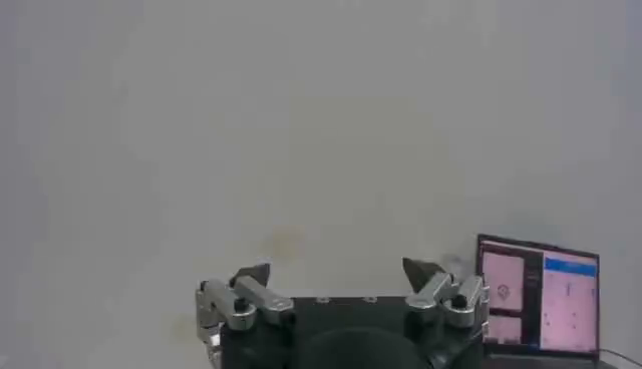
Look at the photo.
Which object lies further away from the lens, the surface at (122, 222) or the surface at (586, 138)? the surface at (586, 138)
